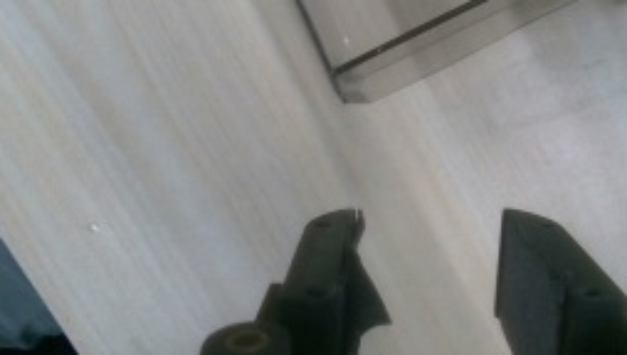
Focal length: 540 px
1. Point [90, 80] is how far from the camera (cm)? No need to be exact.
18 cm
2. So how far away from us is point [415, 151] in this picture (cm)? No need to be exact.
17 cm
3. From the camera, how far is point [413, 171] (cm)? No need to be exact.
17 cm
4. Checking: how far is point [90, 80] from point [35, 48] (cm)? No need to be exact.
2 cm
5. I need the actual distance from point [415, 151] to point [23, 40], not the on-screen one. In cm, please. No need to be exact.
13 cm
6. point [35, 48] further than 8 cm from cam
Yep
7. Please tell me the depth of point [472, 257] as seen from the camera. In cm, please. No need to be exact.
17 cm
